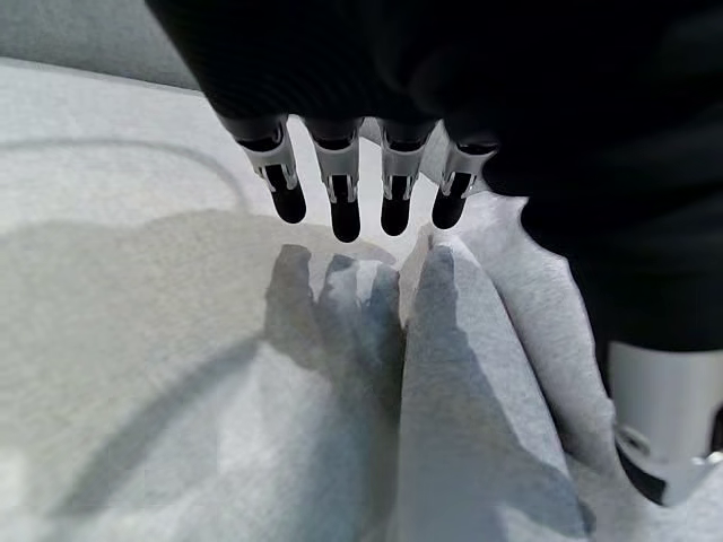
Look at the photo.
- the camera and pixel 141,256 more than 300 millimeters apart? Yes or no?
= no
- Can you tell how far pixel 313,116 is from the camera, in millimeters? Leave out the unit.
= 78
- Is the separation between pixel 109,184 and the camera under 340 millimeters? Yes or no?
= yes
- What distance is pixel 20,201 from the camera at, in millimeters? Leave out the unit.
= 115
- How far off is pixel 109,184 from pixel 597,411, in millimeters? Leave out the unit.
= 199
